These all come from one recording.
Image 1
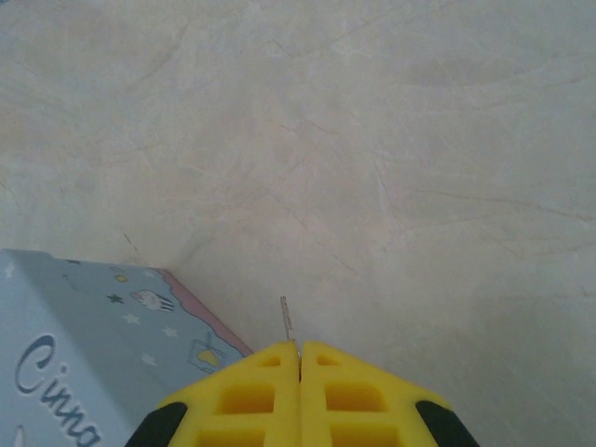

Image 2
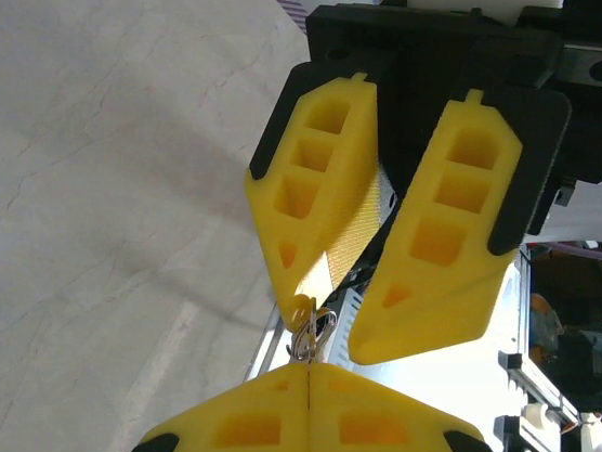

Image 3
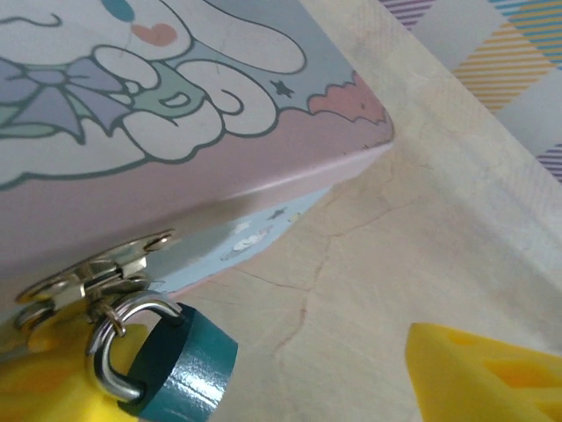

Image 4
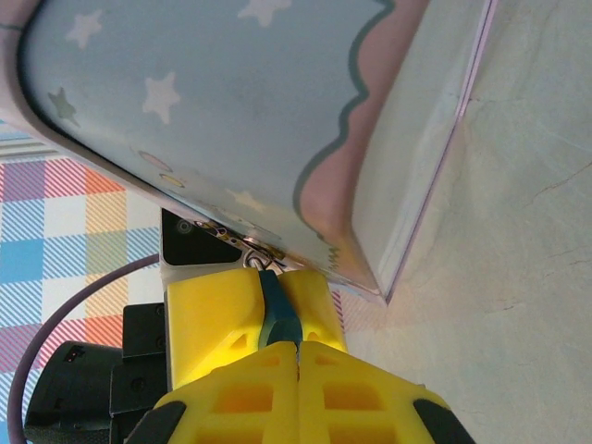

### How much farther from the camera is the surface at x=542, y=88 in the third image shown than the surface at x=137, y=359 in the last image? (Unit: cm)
30.2 cm

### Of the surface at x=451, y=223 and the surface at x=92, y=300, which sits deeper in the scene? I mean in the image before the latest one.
the surface at x=451, y=223

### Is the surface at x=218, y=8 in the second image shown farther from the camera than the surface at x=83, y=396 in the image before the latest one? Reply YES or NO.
YES

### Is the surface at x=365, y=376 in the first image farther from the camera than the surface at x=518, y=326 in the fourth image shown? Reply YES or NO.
NO

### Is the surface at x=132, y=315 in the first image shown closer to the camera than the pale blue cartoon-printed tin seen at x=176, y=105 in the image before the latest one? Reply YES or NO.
NO

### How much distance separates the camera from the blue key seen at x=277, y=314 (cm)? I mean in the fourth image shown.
approximately 11.0 cm

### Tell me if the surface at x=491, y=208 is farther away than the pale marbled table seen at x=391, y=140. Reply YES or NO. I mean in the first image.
NO

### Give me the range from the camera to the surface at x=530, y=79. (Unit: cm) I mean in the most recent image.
approximately 15.4 cm

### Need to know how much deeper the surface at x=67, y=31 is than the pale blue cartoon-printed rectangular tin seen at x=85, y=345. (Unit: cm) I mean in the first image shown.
approximately 20.7 cm

